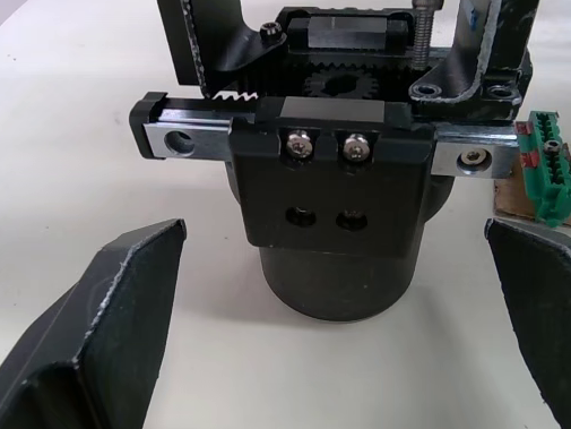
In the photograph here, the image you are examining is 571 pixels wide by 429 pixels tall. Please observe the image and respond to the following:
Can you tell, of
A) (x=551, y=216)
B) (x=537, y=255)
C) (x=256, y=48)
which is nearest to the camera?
(x=537, y=255)

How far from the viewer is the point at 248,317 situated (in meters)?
0.131

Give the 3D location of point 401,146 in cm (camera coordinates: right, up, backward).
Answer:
(2.1, 1.2, -7.6)

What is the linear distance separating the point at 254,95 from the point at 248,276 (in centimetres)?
6.0

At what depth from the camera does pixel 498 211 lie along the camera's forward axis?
152 mm

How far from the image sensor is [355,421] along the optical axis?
10.7 centimetres

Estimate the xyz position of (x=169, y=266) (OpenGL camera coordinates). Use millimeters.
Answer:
(-24, -11, -92)

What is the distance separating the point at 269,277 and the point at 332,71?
0.062m

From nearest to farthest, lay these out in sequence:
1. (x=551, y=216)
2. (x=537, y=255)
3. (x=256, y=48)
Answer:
(x=537, y=255) < (x=256, y=48) < (x=551, y=216)

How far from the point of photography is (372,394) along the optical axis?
0.367ft

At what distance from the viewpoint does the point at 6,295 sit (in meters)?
0.145

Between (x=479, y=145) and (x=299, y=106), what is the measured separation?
35mm

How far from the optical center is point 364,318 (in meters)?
0.126

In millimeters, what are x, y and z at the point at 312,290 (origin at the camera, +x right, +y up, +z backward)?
(7, -20, -119)

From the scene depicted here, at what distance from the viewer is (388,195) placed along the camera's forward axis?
3.26 inches

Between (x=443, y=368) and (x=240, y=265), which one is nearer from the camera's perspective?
(x=443, y=368)

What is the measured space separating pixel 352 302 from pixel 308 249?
0.030 meters

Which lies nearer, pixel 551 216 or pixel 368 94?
pixel 368 94

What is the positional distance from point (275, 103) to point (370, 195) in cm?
2.6

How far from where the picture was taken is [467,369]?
0.113 m

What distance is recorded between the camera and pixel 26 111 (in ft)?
0.749

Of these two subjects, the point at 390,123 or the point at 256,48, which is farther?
the point at 256,48
